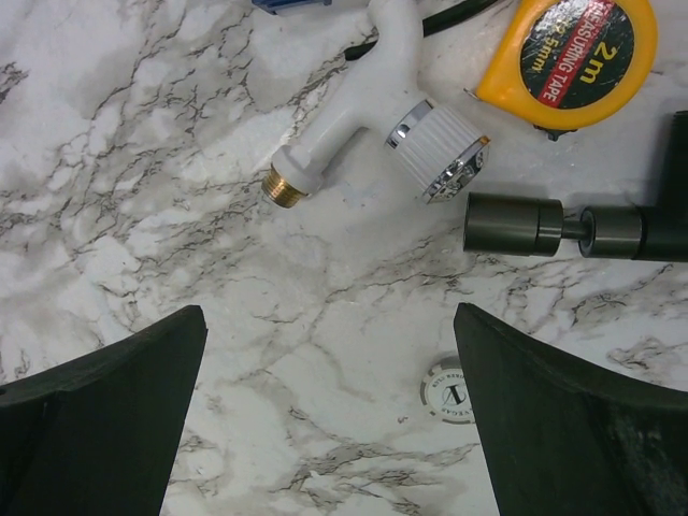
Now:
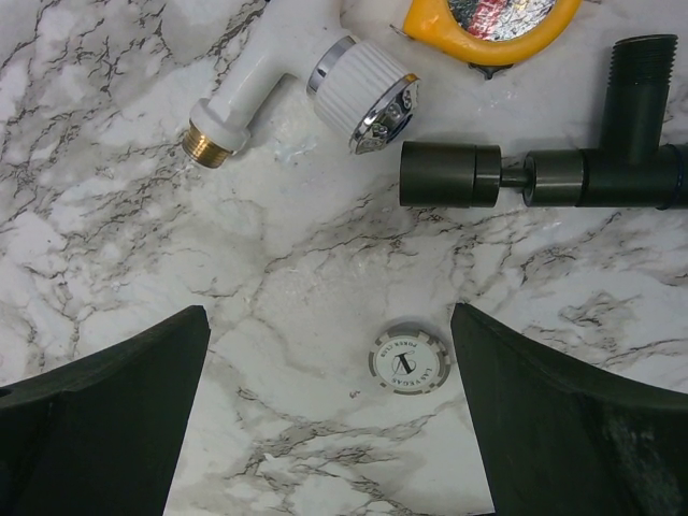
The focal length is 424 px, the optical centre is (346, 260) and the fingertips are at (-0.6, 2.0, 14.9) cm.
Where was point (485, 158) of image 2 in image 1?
[548, 213]
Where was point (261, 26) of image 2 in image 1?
[344, 86]
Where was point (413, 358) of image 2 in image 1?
[463, 390]
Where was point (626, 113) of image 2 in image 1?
[685, 178]
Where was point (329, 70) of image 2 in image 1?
[408, 129]
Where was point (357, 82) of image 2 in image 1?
[435, 143]
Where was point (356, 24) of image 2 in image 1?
[428, 83]
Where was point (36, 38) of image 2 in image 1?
[131, 84]
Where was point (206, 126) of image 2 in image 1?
[287, 171]
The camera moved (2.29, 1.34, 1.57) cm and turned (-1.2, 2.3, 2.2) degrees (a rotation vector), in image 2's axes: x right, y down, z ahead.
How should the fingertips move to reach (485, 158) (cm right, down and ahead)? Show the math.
Same point in image 1: (548, 213)
Lens distortion: small
With the camera's turn undone = (548, 213) rotated by (1.2, -2.3, -2.2) degrees = (526, 198)
Disparity in x = 526 - 485 = 41 px
Pixels from centre = 526 - 346 = 180 px
Depth = (focal length × move right - pixels from centre × move ahead) / disparity = (424 × 2.29 - 180 × 1.57) / 41 = (970.96 - 282.6) / 41 = 688.36 / 41 = 16.8 cm
Right of the camera = (x - centre x) × depth / focal length = (485 - 346) × 16.8 / 424 = 5.5 cm
Down from the camera = (y - centre y) × depth / focal length = (158 - 260) × 16.8 / 424 = -4.0 cm
From the fingertips = (right, down, depth) - fingertips = (5.5, -4.0, 16.8) - (-0.6, 2.0, 14.9) = (6.1, -6.0, 1.9) cm
Between the fingers? no
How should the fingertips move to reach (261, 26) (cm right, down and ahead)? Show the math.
Same point in image 1: (344, 86)
Lens distortion: small
With the camera's turn undone = (344, 86) rotated by (1.2, -2.3, -2.2) degrees = (320, 76)
Disparity in x = 320 - 261 = 59 px
Pixels from centre = 320 - 346 = -26 px
Depth = (focal length × move right - pixels from centre × move ahead) / disparity = (424 × 2.29 - (-26) × 1.57) / 59 = (970.96 - (-40.82)) / 59 = 1011.78 / 59 = 17.1 cm
Right of the camera ≈ -3.5 cm
Down from the camera ≈ -9.6 cm
From the fingertips = (right, down, depth) - fingertips = (-3.5, -9.6, 17.1) - (-0.6, 2.0, 14.9) = (-2.9, -11.6, 2.2) cm
Between the fingers? no
